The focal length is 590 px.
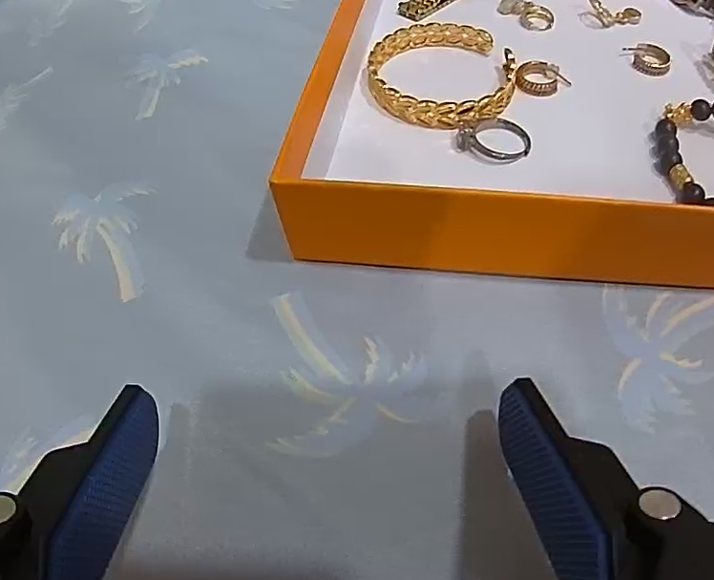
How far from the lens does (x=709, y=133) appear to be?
180 mm

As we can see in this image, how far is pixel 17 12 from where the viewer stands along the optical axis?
1.030 ft

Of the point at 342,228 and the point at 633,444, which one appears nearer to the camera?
the point at 633,444

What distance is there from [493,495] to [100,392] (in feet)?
0.34

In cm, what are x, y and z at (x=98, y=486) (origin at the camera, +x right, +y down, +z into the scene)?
(-4.1, 3.2, 8.4)

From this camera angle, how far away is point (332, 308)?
0.513ft

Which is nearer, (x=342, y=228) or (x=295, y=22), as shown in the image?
(x=342, y=228)

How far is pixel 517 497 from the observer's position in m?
0.12

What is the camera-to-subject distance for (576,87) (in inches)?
7.97

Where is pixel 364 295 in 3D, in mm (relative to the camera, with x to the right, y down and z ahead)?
(2, 2, 158)

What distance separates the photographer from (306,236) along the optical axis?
0.16 metres

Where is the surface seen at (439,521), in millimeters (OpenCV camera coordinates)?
(18, 50, 119)

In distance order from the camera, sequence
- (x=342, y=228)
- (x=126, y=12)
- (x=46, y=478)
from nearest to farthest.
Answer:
(x=46, y=478) → (x=342, y=228) → (x=126, y=12)

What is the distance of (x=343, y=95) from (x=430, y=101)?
0.03m

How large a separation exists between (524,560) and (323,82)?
0.15 meters

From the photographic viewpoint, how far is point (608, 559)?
0.07m

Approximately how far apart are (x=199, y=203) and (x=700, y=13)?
24.7cm

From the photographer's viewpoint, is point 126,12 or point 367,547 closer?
point 367,547

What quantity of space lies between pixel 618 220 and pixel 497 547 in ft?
0.26

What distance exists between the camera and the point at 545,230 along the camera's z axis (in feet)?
0.46

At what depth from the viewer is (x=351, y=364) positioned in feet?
0.48

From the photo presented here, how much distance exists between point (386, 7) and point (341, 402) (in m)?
0.19

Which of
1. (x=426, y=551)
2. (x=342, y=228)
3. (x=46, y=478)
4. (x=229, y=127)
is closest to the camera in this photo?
(x=46, y=478)
